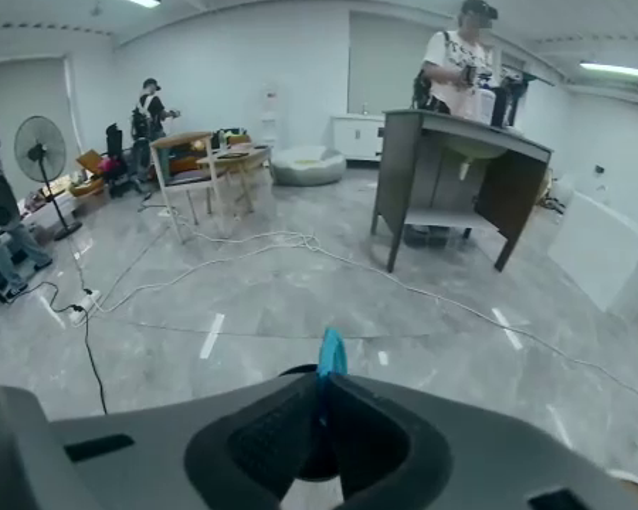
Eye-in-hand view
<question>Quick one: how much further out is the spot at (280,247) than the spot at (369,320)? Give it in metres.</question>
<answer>Roughly 0.46 m farther from the camera.</answer>
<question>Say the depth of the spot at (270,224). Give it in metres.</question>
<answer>1.51 m, roughly.</answer>
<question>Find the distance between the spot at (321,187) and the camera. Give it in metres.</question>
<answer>The spot at (321,187) sits about 2.28 m away.</answer>
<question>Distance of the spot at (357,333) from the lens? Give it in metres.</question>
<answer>0.75 m from the camera.</answer>
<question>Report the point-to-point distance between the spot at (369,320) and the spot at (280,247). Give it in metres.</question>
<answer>approx 0.70 m</answer>
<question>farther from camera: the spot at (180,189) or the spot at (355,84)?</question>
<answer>The spot at (355,84) lies farther out.</answer>
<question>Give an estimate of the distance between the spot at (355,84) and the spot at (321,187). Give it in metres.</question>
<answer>Close to 2.01 m.</answer>
